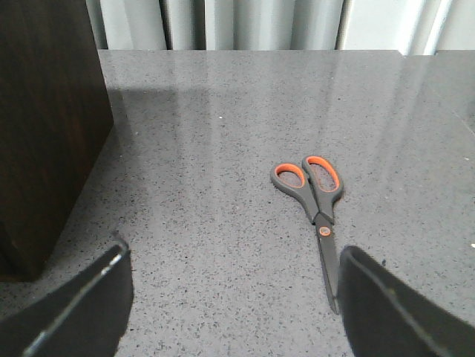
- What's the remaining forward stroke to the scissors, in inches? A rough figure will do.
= 10
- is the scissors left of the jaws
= no
